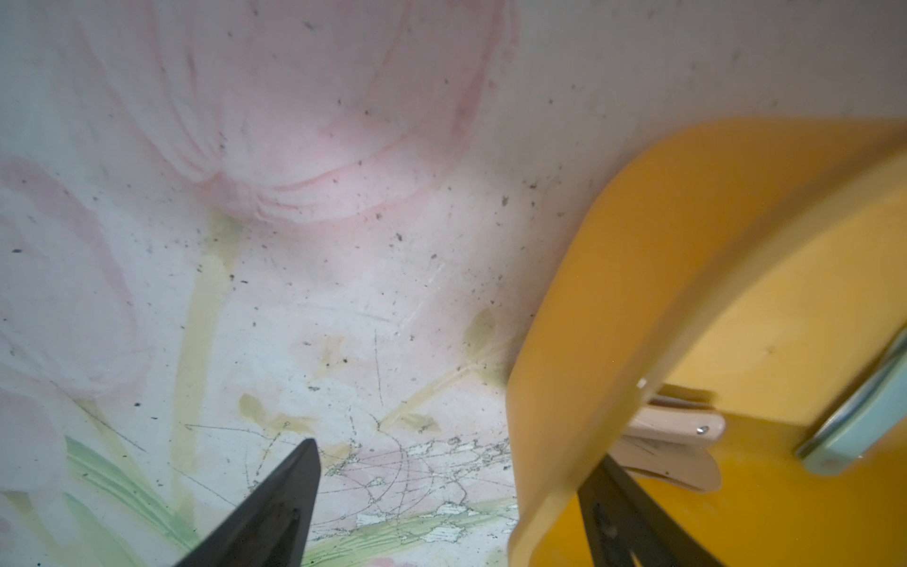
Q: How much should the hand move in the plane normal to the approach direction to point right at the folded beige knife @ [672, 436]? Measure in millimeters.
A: Shift 106 mm to the right and 43 mm down.
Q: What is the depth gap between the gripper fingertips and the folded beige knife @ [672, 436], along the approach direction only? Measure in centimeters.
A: Estimated 4.0 cm.
